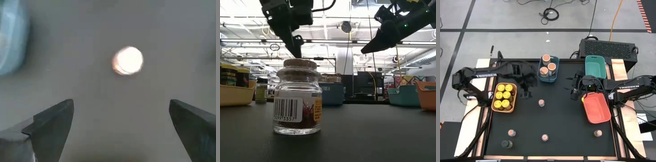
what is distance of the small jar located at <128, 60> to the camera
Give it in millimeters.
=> 217
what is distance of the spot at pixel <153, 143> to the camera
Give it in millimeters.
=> 277
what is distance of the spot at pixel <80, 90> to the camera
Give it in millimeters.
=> 263
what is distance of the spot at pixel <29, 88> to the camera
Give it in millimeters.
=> 251
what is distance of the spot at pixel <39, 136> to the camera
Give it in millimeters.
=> 64
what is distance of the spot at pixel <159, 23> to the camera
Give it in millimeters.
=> 289
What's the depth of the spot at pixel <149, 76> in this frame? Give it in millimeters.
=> 282
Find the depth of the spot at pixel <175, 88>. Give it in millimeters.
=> 289
